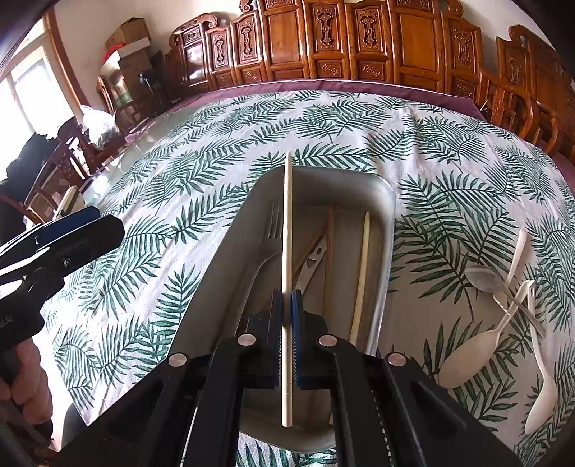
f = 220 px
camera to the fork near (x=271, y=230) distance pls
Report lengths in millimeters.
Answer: Roughly 222 millimeters from the viewpoint.
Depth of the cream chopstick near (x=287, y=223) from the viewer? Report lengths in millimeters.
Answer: The cream chopstick near (x=287, y=223) sits about 144 millimeters away.
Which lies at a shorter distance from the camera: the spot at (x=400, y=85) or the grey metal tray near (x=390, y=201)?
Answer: Looks like the grey metal tray near (x=390, y=201).
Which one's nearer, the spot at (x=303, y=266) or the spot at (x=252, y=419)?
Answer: The spot at (x=252, y=419) is nearer the lens.
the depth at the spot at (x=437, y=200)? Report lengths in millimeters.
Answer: About 209 millimeters.
